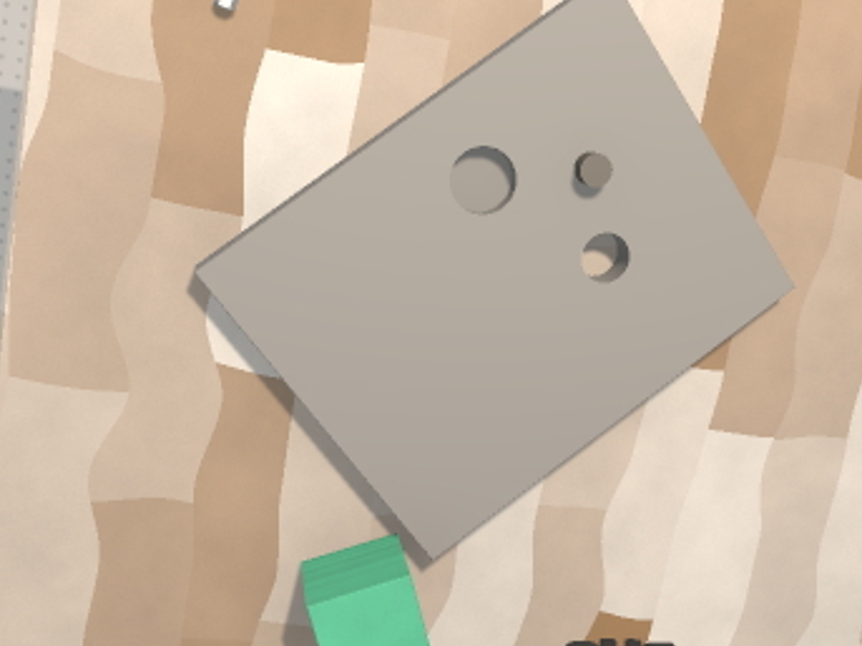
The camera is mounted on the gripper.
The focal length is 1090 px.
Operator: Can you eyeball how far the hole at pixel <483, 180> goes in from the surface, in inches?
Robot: 0.3 in
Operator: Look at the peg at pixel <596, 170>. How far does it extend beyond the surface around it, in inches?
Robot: 0.3 in
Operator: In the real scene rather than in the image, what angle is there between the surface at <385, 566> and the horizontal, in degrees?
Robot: 90°
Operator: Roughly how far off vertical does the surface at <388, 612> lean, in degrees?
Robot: 90°
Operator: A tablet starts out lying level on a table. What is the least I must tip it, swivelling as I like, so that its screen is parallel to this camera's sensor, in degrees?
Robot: 16°
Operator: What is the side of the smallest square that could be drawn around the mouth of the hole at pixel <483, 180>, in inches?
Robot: 1.0 in
